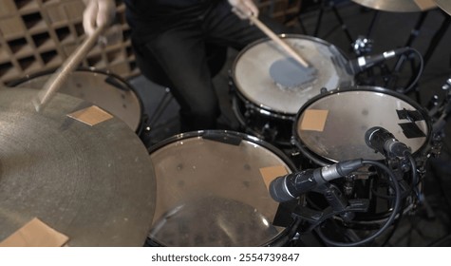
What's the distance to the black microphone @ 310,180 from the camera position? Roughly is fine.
About 1.13 metres.
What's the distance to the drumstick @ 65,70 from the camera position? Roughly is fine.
About 1.26 metres.
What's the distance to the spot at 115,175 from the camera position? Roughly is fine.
About 1.10 metres.
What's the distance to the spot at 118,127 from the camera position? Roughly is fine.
About 1.20 metres.
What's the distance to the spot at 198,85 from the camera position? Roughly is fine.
About 1.77 metres.
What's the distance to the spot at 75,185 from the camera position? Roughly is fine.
About 1.08 metres.
